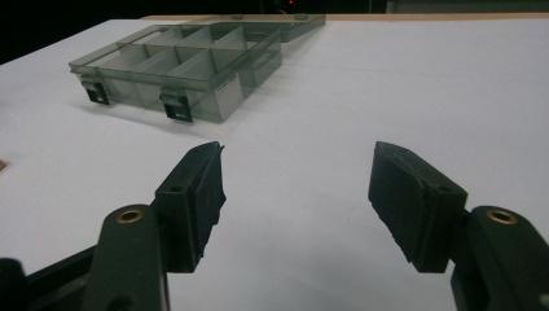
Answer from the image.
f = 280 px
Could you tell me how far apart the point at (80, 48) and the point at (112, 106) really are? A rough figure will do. approx. 0.28 m
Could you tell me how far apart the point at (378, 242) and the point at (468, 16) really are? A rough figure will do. approx. 0.38 m
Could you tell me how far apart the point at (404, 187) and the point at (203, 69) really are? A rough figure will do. approx. 0.24 m
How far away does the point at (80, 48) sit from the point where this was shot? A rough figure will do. approx. 0.48 m
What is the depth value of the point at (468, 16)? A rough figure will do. approx. 0.37 m
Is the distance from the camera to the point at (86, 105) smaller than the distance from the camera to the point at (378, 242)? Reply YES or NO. NO
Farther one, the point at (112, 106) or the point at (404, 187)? the point at (112, 106)
